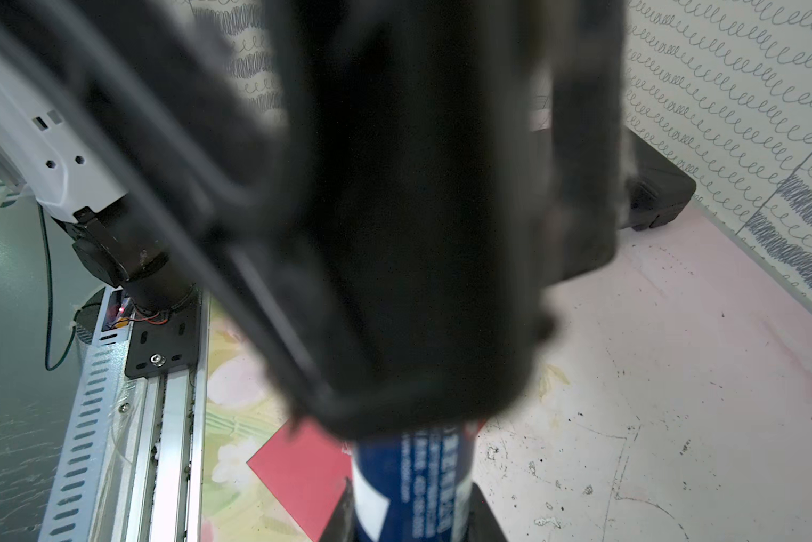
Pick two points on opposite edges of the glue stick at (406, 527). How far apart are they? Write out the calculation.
Real size ≈ 2.2 cm
Edge pixels: (355, 527), (465, 527)
Apparent size = 465 − 355 = 110 px
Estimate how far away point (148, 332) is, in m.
0.408
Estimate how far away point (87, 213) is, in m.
0.314
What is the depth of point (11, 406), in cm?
36.5
